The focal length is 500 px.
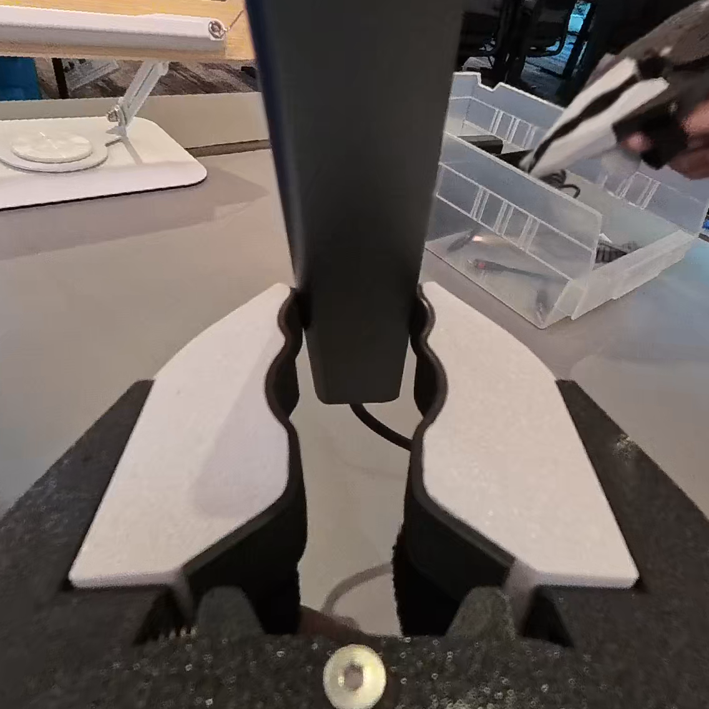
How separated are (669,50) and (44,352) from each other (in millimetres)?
441

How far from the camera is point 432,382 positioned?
9.7cm

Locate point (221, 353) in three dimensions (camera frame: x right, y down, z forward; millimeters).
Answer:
(-26, 0, 100)

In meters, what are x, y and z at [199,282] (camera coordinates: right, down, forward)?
(-0.108, -0.051, 0.349)

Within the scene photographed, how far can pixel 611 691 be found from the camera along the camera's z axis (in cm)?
4.9

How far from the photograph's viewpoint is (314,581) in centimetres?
21.4

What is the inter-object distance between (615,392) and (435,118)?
1.040ft

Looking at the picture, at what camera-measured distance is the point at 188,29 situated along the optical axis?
0.34 meters

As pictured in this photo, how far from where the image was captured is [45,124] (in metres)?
0.47

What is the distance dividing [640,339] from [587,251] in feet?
0.39

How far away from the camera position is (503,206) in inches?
14.01

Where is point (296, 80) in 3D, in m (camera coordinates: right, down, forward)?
(-0.008, -0.039, 0.070)

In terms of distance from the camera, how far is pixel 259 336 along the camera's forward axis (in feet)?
0.34

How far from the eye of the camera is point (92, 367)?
277 mm

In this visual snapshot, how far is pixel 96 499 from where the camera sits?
7.3 centimetres
